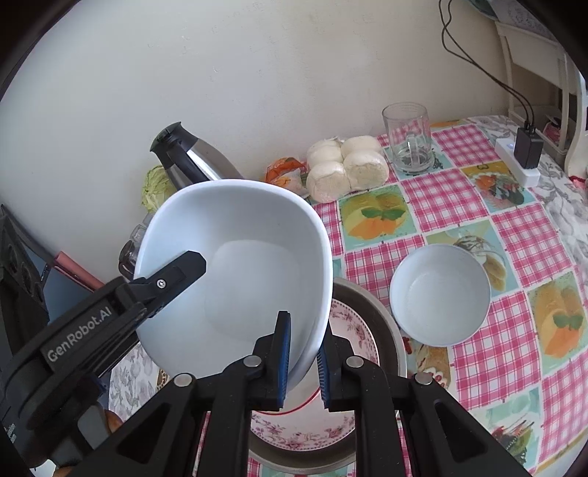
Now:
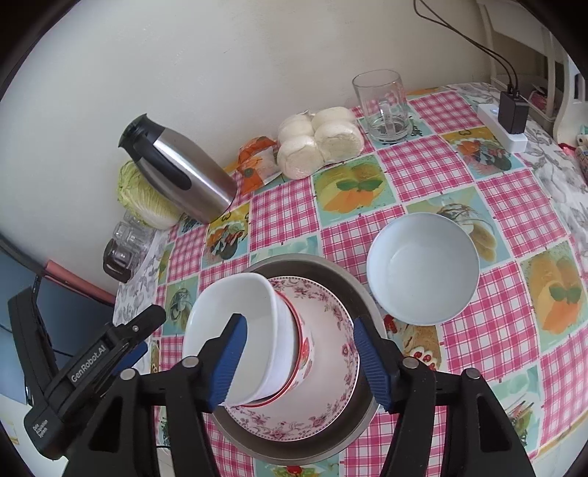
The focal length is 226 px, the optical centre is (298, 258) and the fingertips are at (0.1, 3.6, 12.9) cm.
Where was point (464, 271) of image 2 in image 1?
[476, 299]
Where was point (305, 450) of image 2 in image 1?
[320, 460]
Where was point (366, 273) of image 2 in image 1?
[389, 297]
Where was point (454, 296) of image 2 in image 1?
[466, 321]
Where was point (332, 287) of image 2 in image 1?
[356, 307]
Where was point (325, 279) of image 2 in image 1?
[349, 300]
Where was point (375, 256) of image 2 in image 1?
[397, 282]
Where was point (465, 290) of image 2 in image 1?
[477, 316]
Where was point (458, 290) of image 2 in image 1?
[470, 316]
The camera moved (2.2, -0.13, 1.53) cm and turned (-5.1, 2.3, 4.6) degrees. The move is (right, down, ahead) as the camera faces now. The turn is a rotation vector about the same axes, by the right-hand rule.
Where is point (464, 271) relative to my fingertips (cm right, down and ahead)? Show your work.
In image 1: (476, 299)
Lens distortion: too large to triangulate
Depth by eye ≈ 17.6 cm
Right of the camera ≈ 16.2 cm
Down from the camera ≈ 1.3 cm
Offset = (right, down, depth) - fingertips = (16.2, 1.3, 17.6) - (0.1, 3.6, 12.9) = (16.1, -2.3, 4.7) cm
Between the fingers? no
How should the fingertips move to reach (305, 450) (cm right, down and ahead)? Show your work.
In image 1: (320, 460)
Lens distortion: too large to triangulate
Depth by eye ≈ 15.0 cm
Right of the camera ≈ 0.7 cm
Down from the camera ≈ 17.4 cm
Offset = (right, down, depth) - fingertips = (0.7, 17.4, 15.0) - (0.1, 3.6, 12.9) = (0.6, 13.8, 2.1) cm
Between the fingers? no
